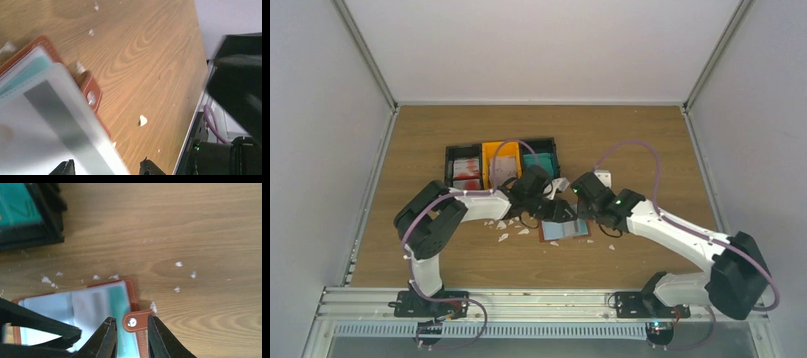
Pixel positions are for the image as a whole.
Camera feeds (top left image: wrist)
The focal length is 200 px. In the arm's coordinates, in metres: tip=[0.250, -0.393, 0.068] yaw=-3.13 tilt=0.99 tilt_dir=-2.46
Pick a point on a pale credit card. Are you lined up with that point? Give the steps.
Pale credit card: at (45, 130)
Spot straight below the gripper: (58, 162)
Error right in the picture ≈ -0.012 m
Error up in the picture ≈ 0.020 m
Picture right, in the arm's axes = (cos(yaw), sin(yaw)) = (cos(-3.13), sin(-3.13)) = (-1.000, -0.012)
Picture up, in the arm's axes = (-sin(yaw), cos(yaw)) = (0.012, -1.000)
Move = error right × picture right + error up × picture up = -0.012 × (-1.000, -0.012) + 0.020 × (0.012, -1.000) = (0.012, -0.020) m
Goal = tip + move = (0.250, -0.393) + (0.012, -0.020) = (0.262, -0.413) m
Distance to move = √(0.012² + (-0.020)²) = 0.023 m
Lined up (within 0.02 m)? 0.023 ≥ 0.02, so no
